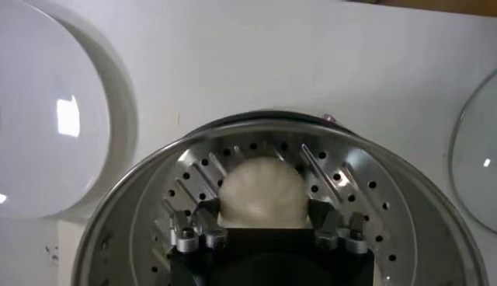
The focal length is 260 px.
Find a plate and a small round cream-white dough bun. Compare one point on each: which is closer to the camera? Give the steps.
Plate: at (54, 107), depth ≈ 38.2 cm
Small round cream-white dough bun: at (262, 196), depth ≈ 22.2 cm
Comparison: 22.2 < 38.2
Answer: small round cream-white dough bun
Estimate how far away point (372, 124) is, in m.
0.37
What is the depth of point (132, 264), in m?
0.25
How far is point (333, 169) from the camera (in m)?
0.23
